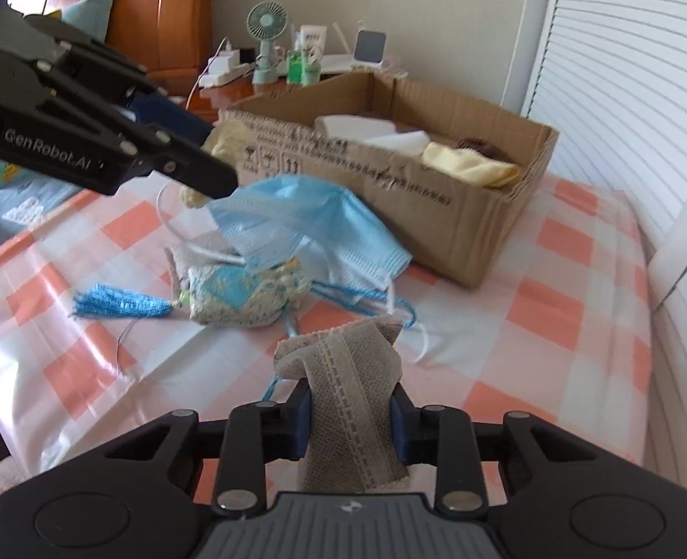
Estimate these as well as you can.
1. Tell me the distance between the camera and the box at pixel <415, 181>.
234 mm
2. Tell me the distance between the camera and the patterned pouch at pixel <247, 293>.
218 mm
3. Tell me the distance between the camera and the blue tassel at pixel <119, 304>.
229 mm
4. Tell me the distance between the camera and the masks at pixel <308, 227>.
255 mm
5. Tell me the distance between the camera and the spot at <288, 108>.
366 mm
